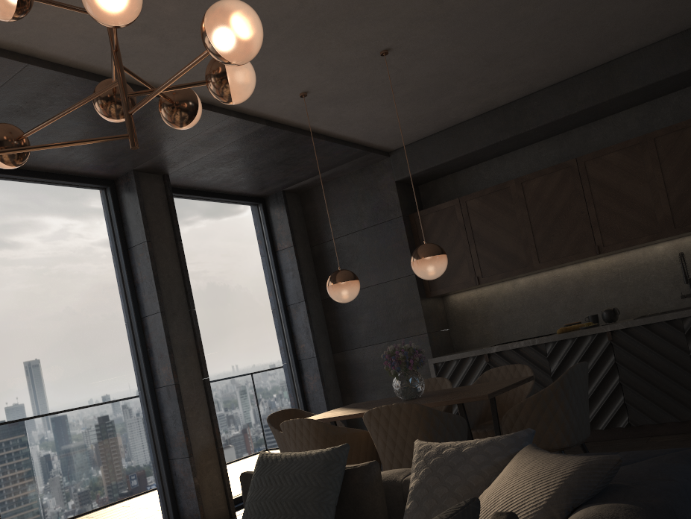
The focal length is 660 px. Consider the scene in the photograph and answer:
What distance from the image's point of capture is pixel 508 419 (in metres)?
3.67

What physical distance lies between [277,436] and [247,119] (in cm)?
235

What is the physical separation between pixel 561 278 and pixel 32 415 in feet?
15.3

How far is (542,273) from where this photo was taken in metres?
6.33

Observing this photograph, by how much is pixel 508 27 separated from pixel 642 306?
2.79 m

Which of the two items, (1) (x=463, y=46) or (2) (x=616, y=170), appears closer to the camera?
(1) (x=463, y=46)

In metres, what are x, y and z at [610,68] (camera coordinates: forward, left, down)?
(5.57, -2.16, -1.54)

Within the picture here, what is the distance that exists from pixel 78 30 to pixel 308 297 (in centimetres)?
398

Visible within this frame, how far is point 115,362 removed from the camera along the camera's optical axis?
521 centimetres

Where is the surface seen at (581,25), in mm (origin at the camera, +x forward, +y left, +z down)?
(4781, -1637, -1613)

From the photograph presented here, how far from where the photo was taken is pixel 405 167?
6.64m

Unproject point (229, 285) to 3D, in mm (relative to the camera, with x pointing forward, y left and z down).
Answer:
(6499, 1148, 263)

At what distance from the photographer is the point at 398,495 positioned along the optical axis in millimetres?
2662

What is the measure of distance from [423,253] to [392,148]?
266cm

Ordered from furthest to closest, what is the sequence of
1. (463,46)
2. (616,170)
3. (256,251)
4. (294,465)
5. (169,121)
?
1. (256,251)
2. (616,170)
3. (463,46)
4. (169,121)
5. (294,465)

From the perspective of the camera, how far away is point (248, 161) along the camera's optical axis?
5947 mm

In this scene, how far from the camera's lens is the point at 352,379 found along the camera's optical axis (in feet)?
22.9

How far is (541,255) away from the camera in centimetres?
599

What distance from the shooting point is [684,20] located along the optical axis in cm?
508

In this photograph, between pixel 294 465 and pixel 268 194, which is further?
pixel 268 194

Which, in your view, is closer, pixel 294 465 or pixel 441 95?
pixel 294 465

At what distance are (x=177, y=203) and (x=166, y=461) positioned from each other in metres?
2.37

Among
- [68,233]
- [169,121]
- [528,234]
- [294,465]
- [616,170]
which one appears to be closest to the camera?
[294,465]
